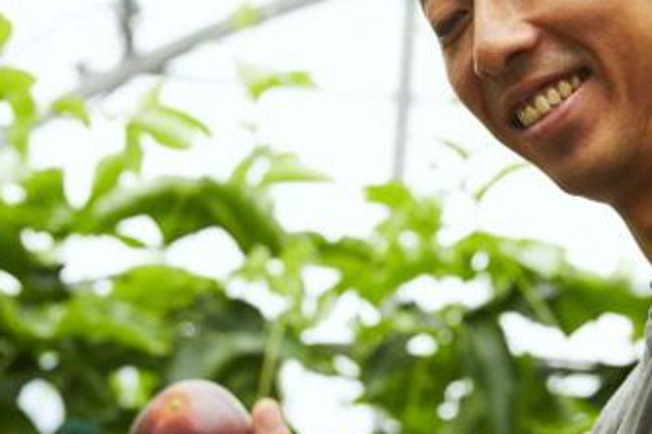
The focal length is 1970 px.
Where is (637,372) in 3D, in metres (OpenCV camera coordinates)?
(0.24, 0.12, 1.49)

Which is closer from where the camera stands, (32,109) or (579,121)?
(579,121)

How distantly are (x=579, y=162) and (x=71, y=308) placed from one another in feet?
5.11

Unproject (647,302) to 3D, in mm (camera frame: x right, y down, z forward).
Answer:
(449, 120, 2745)

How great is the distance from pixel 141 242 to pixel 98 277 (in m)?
0.09

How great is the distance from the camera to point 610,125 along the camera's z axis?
4.72ft

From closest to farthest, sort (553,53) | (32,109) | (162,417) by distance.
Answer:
(162,417) → (553,53) → (32,109)

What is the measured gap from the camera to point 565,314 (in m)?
2.84

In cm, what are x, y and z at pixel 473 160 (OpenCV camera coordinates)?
(22, -8, 287)

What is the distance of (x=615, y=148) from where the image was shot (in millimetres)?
1438

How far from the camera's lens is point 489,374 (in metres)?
2.82

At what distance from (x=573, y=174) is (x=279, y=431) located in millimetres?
498

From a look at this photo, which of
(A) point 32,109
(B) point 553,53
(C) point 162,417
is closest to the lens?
(C) point 162,417

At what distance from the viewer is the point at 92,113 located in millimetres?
3155

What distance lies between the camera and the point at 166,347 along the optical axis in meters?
2.89

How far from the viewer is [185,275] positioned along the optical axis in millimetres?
2982

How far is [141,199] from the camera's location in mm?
2919

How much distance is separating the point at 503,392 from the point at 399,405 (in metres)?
0.19

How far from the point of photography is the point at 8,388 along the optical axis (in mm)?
2913

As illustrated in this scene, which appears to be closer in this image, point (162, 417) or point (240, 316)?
point (162, 417)

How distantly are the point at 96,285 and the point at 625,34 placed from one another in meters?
1.73

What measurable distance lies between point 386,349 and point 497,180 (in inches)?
12.3
